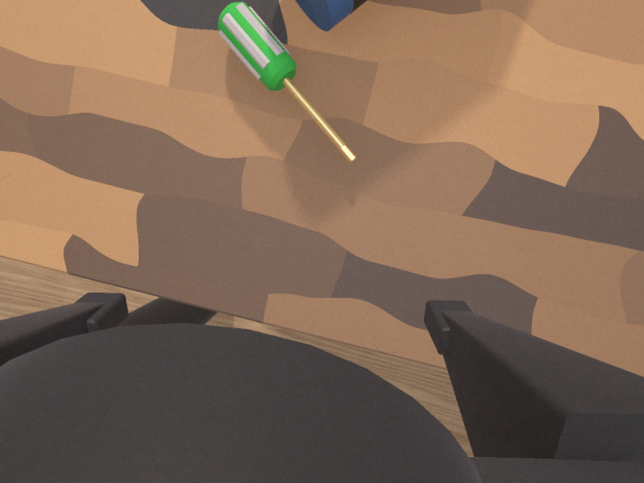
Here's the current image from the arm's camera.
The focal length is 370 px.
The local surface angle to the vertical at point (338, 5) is 15 deg.
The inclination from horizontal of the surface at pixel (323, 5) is 89 deg.
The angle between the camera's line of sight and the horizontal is 85 deg.
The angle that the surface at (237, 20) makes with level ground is 8 deg.
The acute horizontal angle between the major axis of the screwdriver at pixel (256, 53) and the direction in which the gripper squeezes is 48 deg.
